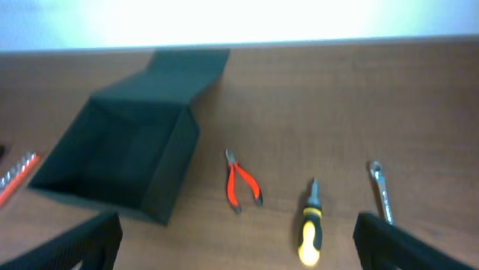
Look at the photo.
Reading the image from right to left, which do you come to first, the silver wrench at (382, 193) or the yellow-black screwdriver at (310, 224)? the silver wrench
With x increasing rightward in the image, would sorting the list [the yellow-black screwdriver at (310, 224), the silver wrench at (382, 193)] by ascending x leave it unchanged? yes
